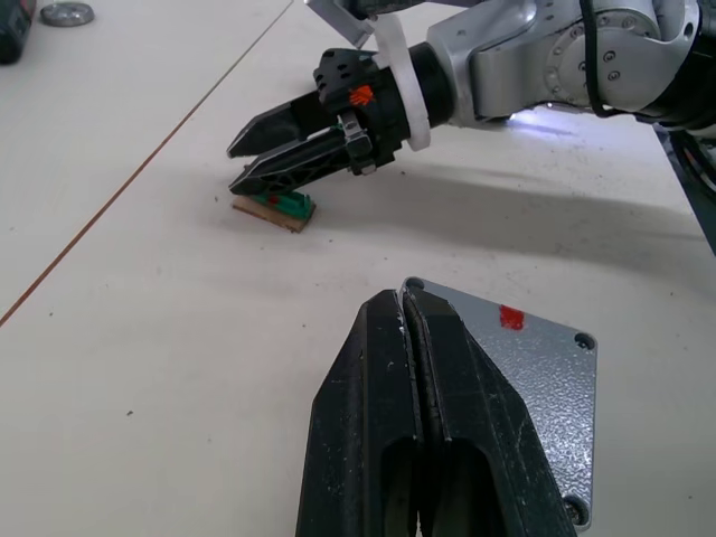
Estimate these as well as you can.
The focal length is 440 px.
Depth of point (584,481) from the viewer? 0.13 m
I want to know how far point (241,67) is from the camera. 0.42 m
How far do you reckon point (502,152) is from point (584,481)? 0.28 m
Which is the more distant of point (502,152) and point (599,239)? Point (502,152)
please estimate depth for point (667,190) 0.33 m
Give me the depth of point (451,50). 0.23 m
